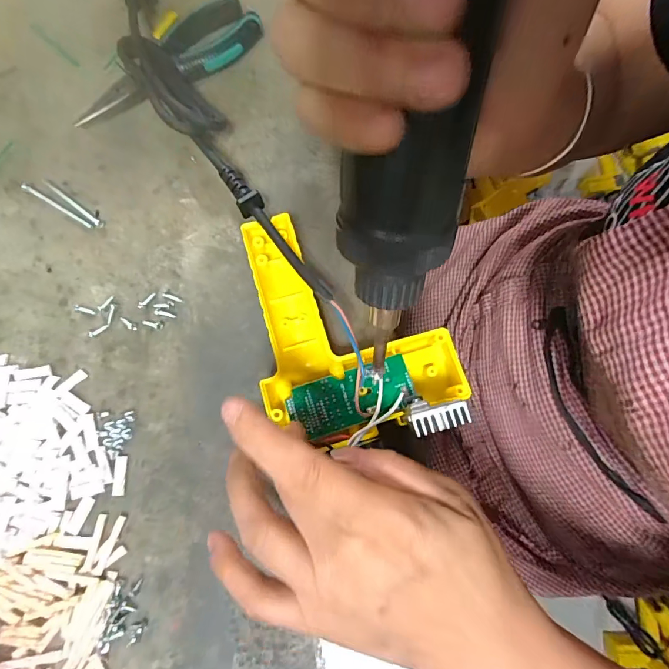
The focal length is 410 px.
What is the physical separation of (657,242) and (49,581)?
1.244 feet

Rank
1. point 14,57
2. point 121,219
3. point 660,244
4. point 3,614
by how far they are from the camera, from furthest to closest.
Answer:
point 14,57, point 121,219, point 3,614, point 660,244

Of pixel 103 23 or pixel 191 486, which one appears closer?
pixel 191 486

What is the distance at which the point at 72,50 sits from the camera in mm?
336

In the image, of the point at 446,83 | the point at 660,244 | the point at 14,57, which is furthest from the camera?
the point at 14,57

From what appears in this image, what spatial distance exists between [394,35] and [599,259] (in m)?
0.200

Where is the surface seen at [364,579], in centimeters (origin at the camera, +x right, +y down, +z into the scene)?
(1.1, 9.2, 15.2)

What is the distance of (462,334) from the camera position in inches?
16.80

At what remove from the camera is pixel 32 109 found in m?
0.326

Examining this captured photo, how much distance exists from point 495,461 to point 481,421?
0.134ft

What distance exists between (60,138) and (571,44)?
35.3cm

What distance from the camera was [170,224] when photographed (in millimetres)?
294

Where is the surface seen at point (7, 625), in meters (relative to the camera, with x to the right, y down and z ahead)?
(-0.183, 0.163, 0.227)

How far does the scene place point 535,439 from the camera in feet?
1.148

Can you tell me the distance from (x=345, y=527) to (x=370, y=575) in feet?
0.064

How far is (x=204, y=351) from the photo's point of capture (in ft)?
0.887

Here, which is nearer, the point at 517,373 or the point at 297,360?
the point at 297,360

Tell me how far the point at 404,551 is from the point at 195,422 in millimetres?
158

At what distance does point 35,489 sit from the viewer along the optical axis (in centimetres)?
24.6

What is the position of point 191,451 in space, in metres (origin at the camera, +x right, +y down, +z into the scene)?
(-0.090, 0.073, 0.255)

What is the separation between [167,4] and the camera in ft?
1.135

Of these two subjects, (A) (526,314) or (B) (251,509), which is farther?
(A) (526,314)

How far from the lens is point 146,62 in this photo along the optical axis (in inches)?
11.70
